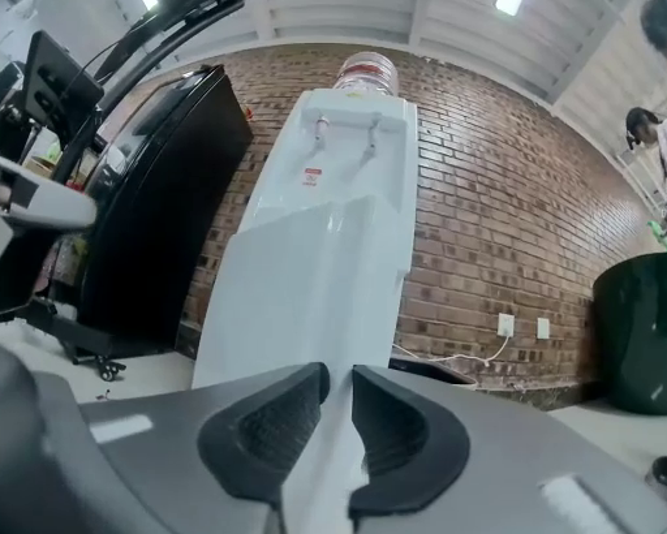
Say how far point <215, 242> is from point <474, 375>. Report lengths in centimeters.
115.5

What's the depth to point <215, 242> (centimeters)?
74.2

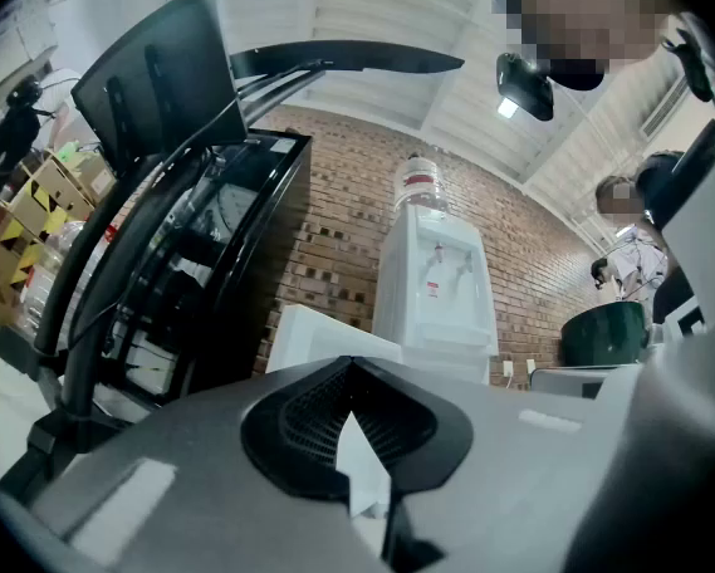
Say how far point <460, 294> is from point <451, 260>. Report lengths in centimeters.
11.1

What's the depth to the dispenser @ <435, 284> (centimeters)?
51.4

